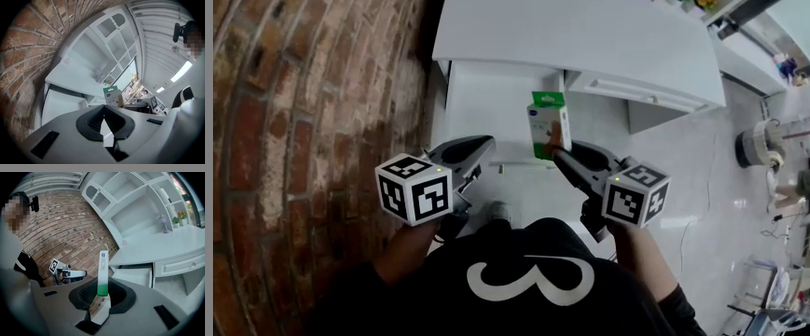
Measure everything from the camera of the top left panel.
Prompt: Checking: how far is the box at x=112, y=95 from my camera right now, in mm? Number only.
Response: 186

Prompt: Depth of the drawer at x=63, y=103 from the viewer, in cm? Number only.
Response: 33.7

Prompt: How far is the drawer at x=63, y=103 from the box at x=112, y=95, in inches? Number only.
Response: 17.0

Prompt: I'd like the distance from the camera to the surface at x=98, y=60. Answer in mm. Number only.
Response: 940

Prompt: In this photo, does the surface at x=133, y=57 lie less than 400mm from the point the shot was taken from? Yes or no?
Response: no

